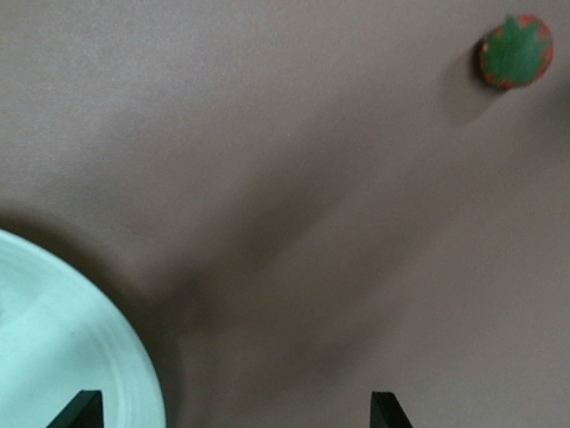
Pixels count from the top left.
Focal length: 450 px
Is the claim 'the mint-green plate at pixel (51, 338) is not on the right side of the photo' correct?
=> yes
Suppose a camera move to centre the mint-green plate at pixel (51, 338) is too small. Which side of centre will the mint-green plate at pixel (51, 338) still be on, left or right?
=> left
